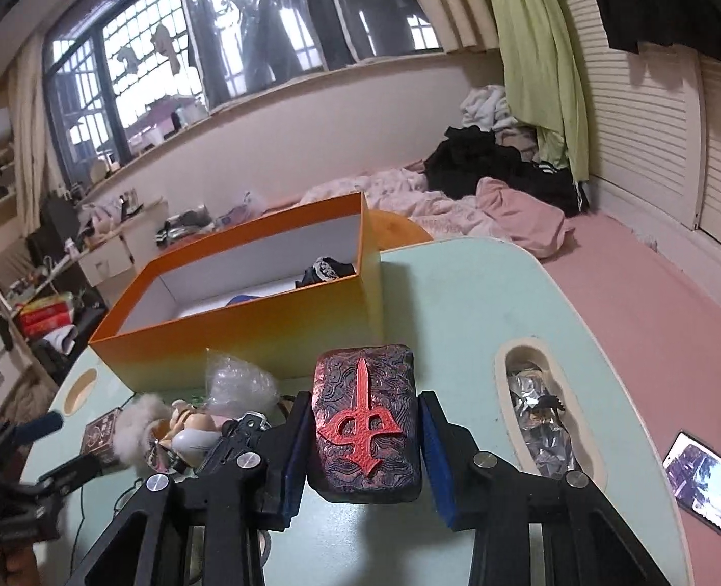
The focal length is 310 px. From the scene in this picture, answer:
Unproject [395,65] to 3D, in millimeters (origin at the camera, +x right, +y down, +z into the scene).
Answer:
(145, -1001, 1108)

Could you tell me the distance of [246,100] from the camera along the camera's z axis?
1.182m

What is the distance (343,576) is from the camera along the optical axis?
0.092m

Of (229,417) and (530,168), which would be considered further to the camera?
(530,168)

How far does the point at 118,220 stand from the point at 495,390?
5.907ft

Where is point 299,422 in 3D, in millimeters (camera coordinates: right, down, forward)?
(-19, 39, 89)

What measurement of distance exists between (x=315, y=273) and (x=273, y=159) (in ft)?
4.532

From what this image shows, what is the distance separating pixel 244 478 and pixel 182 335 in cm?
13.5

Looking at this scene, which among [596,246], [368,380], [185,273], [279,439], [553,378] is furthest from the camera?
[596,246]

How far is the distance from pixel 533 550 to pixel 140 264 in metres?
1.586

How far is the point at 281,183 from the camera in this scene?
140.4 centimetres

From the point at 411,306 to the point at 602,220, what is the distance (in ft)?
2.956

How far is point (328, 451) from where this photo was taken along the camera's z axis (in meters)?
0.088

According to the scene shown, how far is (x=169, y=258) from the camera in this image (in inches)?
11.00

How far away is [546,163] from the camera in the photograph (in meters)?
0.944

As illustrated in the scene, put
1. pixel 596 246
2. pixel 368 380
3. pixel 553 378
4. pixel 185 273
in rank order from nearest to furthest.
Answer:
pixel 368 380 < pixel 553 378 < pixel 185 273 < pixel 596 246

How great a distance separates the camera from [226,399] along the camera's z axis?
152 millimetres

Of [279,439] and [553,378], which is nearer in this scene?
[279,439]

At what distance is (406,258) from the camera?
0.279m

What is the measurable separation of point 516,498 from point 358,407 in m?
0.056

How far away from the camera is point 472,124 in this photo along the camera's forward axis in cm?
117.5

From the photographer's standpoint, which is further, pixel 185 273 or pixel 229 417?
pixel 185 273

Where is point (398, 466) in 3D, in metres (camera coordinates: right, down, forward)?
(0.011, 0.052, 0.084)
